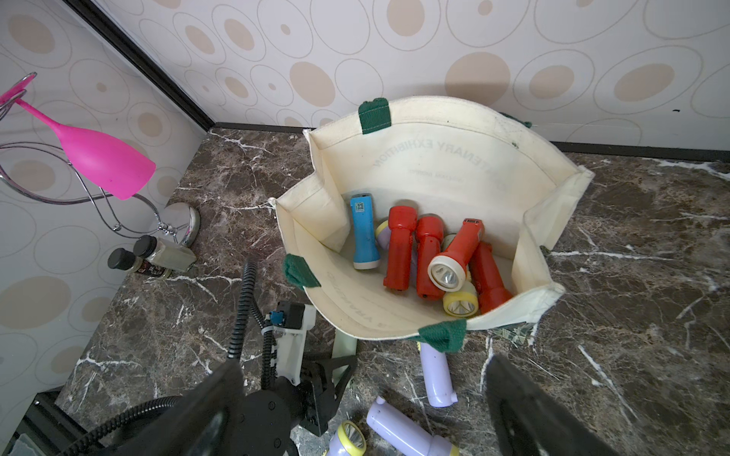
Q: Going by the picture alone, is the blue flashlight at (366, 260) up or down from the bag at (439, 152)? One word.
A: Down
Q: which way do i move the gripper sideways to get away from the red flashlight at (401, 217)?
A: Left
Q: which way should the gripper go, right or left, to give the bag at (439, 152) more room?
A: Left
